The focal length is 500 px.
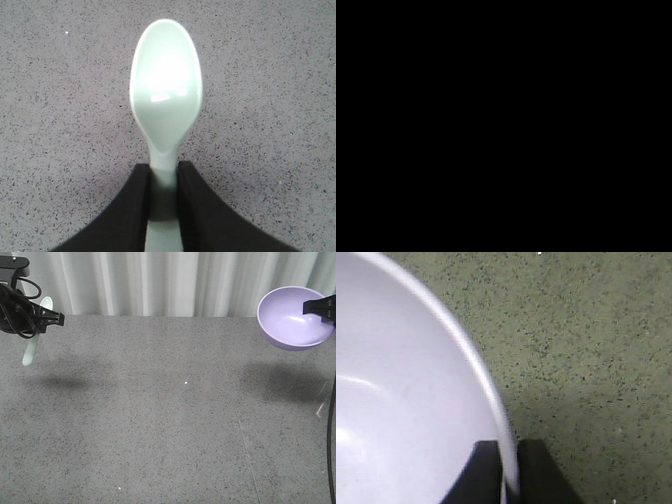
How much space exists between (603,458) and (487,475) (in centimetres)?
28.4

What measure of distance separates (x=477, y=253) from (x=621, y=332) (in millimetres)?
153

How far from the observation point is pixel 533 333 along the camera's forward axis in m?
0.423

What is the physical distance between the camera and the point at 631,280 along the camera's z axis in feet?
1.476

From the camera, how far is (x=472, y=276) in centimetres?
45.5

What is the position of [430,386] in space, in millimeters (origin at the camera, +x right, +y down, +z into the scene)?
(-23, 2, 156)

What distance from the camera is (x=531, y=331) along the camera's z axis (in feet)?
1.391

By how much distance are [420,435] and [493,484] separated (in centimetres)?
7.1

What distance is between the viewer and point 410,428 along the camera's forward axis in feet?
0.538

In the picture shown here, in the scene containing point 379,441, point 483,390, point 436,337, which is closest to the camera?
point 483,390

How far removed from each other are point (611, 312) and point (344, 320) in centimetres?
31.2

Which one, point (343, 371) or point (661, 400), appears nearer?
point (343, 371)

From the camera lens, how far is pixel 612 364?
407 millimetres

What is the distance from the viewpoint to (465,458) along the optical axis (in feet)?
0.499

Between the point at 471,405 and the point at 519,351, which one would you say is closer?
the point at 471,405

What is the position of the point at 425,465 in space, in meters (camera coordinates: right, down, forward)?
(-0.025, 0.028, 0.161)

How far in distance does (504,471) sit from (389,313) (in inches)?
2.63

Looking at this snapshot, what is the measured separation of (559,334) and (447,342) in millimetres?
286

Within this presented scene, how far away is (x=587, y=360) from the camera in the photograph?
409 mm

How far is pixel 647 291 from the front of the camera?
443 millimetres

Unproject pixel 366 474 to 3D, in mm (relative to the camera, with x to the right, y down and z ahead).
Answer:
(-44, 31, 168)

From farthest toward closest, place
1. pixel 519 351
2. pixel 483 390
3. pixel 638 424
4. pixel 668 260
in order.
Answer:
pixel 668 260, pixel 519 351, pixel 638 424, pixel 483 390

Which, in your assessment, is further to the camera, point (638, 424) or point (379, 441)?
point (638, 424)
